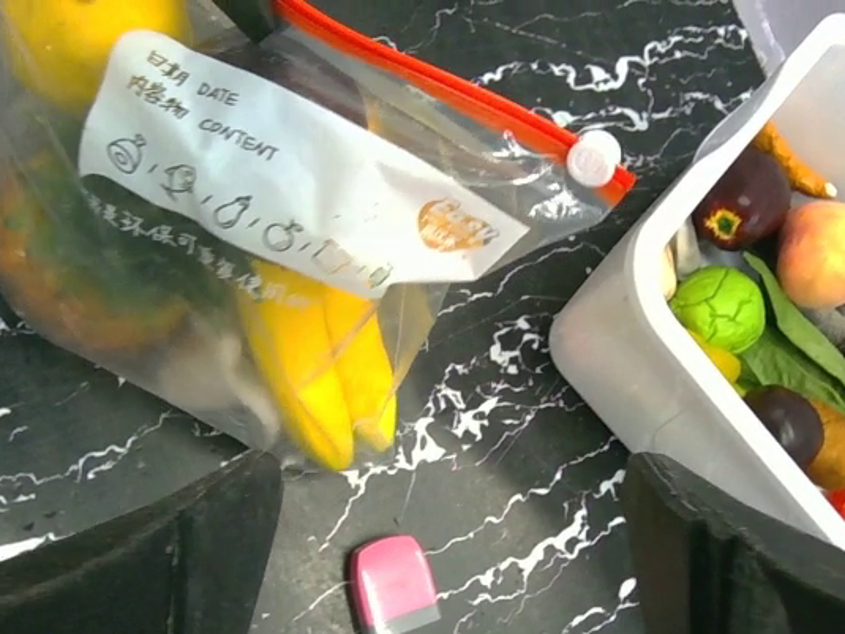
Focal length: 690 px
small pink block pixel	column 390, row 585
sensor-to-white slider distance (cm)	22.2
